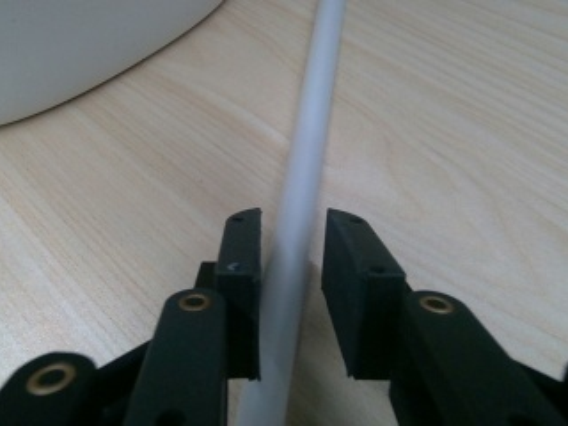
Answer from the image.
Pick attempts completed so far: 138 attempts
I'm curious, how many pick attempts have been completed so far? 138 attempts
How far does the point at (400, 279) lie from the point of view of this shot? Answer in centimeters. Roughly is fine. I'd estimate 7 centimeters.
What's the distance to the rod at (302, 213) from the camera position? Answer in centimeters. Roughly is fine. The rod at (302, 213) sits about 10 centimeters away.
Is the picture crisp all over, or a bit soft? A bit soft and blurry
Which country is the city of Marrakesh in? Morocco
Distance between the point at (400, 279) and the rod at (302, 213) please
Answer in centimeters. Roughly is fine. Straight line: 4 centimeters.
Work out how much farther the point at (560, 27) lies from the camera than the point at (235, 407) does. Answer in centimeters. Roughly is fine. 10 centimeters farther.
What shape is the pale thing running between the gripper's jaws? It is long, thin and straight, like a rod or tube.
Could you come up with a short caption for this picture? Robot gripper straddling a white rod
